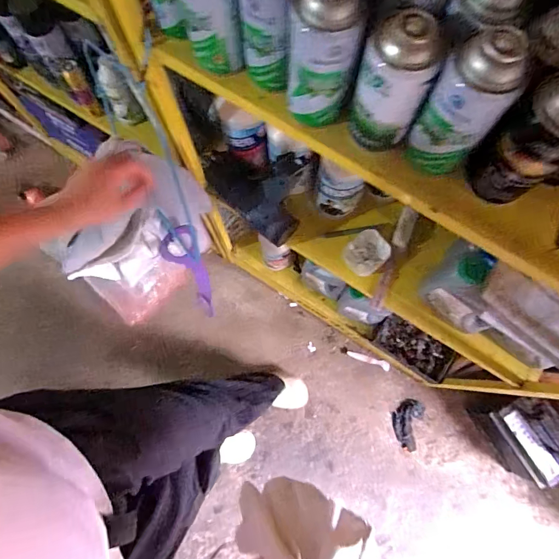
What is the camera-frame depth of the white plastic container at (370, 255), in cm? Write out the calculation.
Edge pixels: (349, 268), (384, 237)
Real size parallel to the image plane ≈ 9.6 cm
Size in pixels = √((384 - 349)² + (268 - 237)²) = 47 px
Focal length ≈ 390 px
Distance from the camera = focal length · real size / size in pixels = 390 · 9.6 / 47 = 79.7 cm
